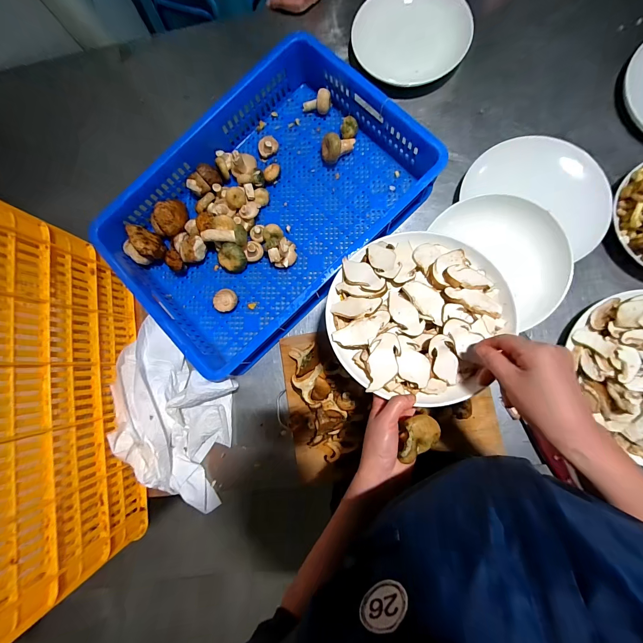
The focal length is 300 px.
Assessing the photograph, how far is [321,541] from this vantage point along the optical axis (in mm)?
342

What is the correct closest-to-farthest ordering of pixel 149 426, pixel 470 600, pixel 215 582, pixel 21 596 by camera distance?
pixel 470 600, pixel 21 596, pixel 149 426, pixel 215 582

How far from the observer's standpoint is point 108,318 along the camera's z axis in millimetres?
586

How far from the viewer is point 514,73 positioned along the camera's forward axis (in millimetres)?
653

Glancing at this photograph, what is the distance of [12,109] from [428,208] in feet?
3.438

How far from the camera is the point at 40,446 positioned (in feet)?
1.389

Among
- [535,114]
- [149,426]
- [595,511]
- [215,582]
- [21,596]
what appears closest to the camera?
[595,511]

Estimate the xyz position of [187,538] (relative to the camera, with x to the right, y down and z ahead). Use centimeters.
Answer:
(-66.6, 107.9, 147.2)

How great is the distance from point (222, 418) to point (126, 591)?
1405mm

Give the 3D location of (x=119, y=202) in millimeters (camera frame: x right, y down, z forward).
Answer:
(-386, -228, 567)

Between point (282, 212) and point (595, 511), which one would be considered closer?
point (595, 511)

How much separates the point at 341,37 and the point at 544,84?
46.6 cm

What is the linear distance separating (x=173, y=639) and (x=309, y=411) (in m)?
1.674

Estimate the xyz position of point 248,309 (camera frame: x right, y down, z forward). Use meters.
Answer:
(-0.151, -0.025, 0.615)

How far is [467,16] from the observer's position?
60.6 cm

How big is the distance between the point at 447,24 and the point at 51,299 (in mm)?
922

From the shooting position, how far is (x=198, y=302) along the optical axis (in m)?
0.628

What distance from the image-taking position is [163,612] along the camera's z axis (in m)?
1.378

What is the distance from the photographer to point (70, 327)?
1.653ft

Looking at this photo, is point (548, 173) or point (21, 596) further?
point (548, 173)

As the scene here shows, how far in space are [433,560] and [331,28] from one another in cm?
98.3

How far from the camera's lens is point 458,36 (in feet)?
2.058

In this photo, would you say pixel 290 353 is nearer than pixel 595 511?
No
